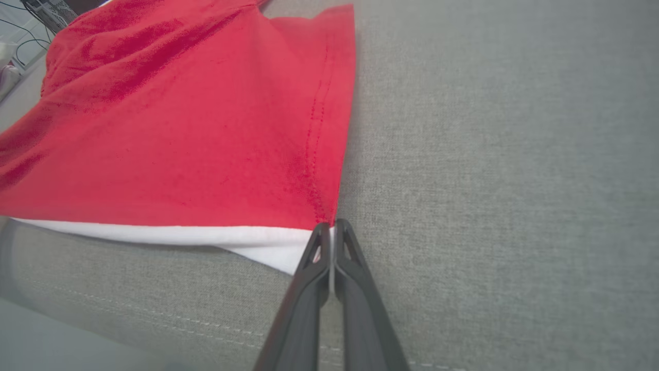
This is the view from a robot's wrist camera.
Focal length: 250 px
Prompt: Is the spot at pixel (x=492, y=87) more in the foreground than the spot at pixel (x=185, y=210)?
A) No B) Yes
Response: B

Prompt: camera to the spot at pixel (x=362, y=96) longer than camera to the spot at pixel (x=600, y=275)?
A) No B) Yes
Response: B

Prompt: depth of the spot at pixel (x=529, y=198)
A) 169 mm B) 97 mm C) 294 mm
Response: B

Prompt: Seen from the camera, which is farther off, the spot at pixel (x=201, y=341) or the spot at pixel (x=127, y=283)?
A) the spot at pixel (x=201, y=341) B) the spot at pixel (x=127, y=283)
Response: B

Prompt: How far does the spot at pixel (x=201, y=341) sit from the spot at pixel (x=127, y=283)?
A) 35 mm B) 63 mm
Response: B

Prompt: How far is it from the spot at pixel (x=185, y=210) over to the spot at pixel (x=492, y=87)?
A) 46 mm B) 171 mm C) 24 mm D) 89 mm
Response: B

